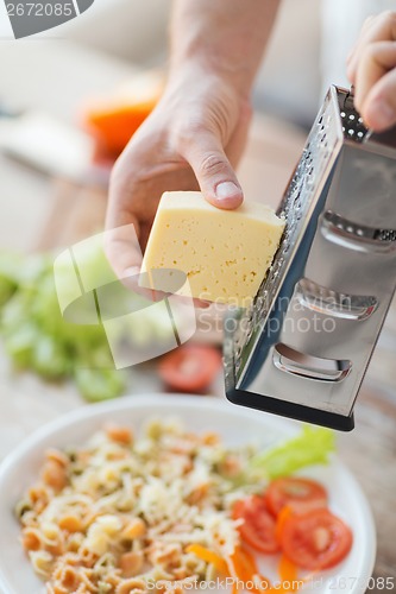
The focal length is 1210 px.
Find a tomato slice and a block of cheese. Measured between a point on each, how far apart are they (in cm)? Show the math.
Tomato slice: at (315, 539), depth ≈ 86.0 cm
Block of cheese: at (213, 246), depth ≈ 72.3 cm
Gap across the image ≈ 21.5 cm
Depth gap = 86.0 - 72.3 = 13.7 cm
Distance = sqrt(gap across the image^2 + depth gap^2) = sqrt(21.5^2 + 13.7^2) = 25.5 cm
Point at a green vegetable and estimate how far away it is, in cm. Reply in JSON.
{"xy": [296, 453], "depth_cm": 91.7}
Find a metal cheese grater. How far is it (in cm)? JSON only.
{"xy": [322, 277], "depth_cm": 69.7}
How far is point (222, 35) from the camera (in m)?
0.905
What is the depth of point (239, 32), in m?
0.916
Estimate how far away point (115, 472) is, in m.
0.883
